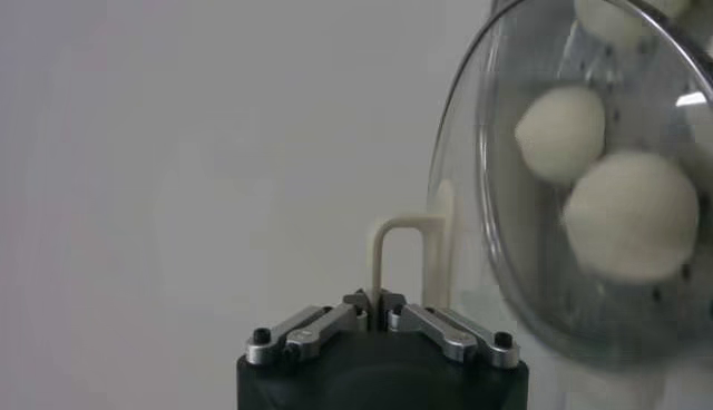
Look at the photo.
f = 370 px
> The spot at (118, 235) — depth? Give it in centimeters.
About 56.1 centimeters from the camera.
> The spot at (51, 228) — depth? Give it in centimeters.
About 56.2 centimeters from the camera.
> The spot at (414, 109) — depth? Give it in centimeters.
About 52.7 centimeters from the camera.
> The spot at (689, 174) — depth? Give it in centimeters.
About 20.3 centimeters from the camera.
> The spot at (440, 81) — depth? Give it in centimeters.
About 52.1 centimeters from the camera.
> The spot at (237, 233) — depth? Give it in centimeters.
About 55.5 centimeters from the camera.
